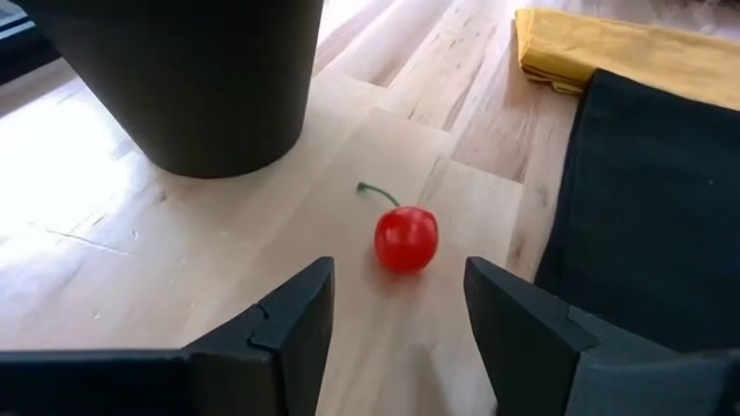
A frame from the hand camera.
<question>If the black plant pot at x=193, y=67 were knocked straight sideways toward the closer of the photo's left and right edges, which edge would it head for, left or right?</question>
<answer>left</answer>
<question>Viewed in portrait after an anticlockwise quarter-turn, does the black cloth at x=641, y=264 lie toward the top or bottom?</question>
<answer>top</answer>
<question>To grab the yellow cloth at x=685, y=62, should the gripper move toward the left or right side of the image?</question>
<answer>right</answer>
<question>To get the yellow cloth at x=685, y=62 centred in the shot as soon as possible, should the camera turn right or left?</question>
<answer>right</answer>
